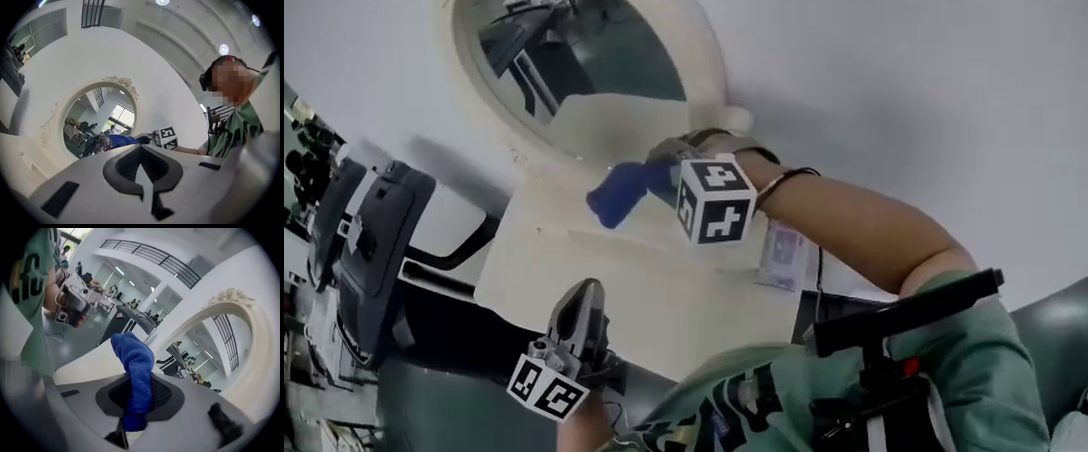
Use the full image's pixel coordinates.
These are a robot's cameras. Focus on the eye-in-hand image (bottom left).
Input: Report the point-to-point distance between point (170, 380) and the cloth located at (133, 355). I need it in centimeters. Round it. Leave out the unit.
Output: 6
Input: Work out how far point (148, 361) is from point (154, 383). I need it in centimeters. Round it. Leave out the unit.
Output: 3
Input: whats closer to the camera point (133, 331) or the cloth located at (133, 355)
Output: cloth located at (133, 355)
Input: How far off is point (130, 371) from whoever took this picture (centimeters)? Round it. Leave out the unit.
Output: 9
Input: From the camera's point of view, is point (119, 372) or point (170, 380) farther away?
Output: point (119, 372)
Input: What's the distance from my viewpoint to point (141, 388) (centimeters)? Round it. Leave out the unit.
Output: 8
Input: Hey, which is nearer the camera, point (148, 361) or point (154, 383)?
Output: point (154, 383)
